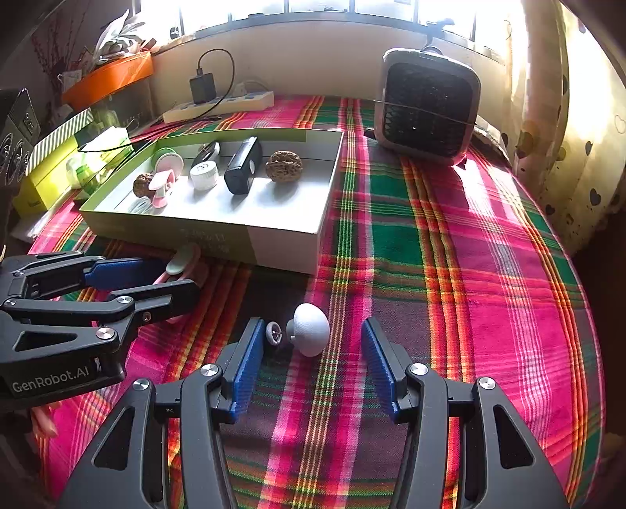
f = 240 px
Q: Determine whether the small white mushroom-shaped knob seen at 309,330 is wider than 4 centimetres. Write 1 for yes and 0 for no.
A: 0
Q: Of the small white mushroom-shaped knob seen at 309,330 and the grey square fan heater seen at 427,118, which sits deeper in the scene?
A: the grey square fan heater
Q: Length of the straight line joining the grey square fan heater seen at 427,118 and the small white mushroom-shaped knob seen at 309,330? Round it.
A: approximately 24 centimetres
